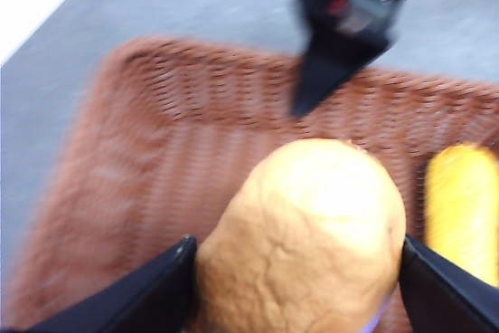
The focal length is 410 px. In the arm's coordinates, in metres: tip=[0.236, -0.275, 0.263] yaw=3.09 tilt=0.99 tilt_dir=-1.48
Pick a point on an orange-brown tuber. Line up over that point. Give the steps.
Orange-brown tuber: at (303, 254)
Spot straight below the gripper: (295, 248)
Error right in the picture ~ 0.007 m
Error up in the picture ~ -0.011 m
Picture right, in the arm's axes = (cos(yaw), sin(yaw)) = (cos(3.09), sin(3.09)) = (-0.999, 0.052)
Picture up, in the arm's axes = (-sin(yaw), cos(yaw)) = (-0.052, -0.999)
Move = error right * picture right + error up * picture up = 0.007 * (-0.999, 0.052) + (-0.011) * (-0.052, -0.999) = (-0.006, 0.011) m
Goal = tip + move = (0.236, -0.275) + (-0.006, 0.011) = (0.230, -0.264) m
Distance to move = sqrt((-0.006)**2 + 0.011**2) = 0.013 m
Lined up to begin with (within 0.02 m)? 0.013 < 0.02, so yes
